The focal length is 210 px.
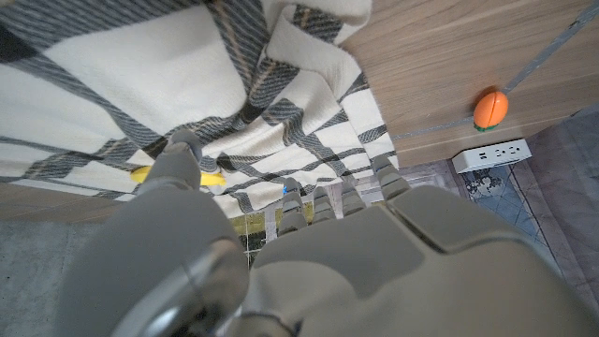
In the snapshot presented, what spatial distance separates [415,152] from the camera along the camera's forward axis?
528 millimetres

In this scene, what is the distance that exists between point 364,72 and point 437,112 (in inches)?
7.65

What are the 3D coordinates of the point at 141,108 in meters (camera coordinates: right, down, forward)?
(-0.174, -0.068, 0.236)

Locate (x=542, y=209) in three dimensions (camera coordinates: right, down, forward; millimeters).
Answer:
(650, 86, 547)

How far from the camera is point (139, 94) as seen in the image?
0.708 feet

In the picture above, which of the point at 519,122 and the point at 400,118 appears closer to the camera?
the point at 400,118

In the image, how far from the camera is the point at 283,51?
0.195 m

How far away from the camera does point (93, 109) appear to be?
22.7 centimetres

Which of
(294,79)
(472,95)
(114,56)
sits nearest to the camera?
(114,56)

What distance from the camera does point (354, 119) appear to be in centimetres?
32.3

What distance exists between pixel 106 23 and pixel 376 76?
250 millimetres

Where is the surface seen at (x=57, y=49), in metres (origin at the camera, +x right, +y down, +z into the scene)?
(-0.185, -0.089, 0.162)

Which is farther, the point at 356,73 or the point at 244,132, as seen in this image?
the point at 244,132

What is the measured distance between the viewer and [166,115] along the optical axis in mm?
253

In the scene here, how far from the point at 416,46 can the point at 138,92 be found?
28.5cm

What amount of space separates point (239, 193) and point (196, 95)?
0.435 meters

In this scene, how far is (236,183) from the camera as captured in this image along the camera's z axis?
1.814 ft

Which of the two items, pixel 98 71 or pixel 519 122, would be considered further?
pixel 519 122

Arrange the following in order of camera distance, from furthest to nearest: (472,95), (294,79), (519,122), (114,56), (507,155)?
1. (507,155)
2. (519,122)
3. (472,95)
4. (294,79)
5. (114,56)

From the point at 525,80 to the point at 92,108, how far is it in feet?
1.802

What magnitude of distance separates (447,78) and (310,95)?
17.7 cm

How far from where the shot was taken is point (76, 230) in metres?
0.789

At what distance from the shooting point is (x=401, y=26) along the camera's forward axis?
187 mm
